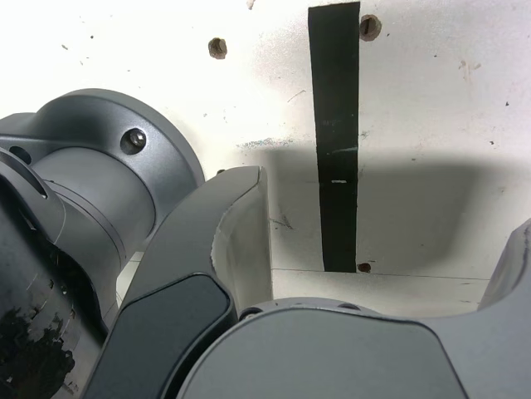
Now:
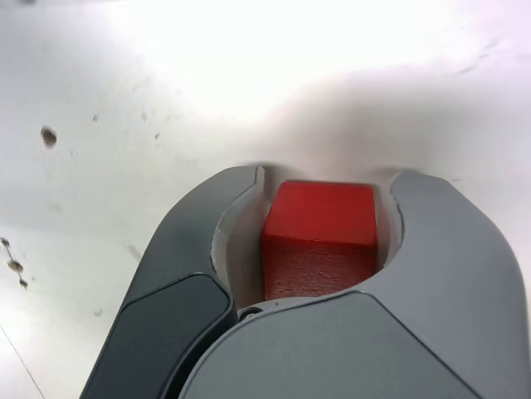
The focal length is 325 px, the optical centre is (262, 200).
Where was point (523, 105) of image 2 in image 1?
out of view
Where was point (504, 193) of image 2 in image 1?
out of view
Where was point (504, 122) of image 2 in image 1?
out of view
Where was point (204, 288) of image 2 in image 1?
on the gripper
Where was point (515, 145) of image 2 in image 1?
out of view
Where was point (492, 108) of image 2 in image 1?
out of view
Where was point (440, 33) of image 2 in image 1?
out of view
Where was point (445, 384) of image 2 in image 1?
on the gripper
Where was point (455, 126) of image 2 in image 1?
out of view
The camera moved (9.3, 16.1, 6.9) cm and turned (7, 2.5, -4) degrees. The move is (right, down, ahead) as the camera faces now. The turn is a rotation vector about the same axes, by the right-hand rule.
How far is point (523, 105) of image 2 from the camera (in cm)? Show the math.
In image 1: out of view, so can't triangulate
Estimated depth ≈ 12.7 cm
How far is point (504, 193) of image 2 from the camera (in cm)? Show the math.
In image 1: out of view, so can't triangulate
Estimated depth ≈ 14.4 cm
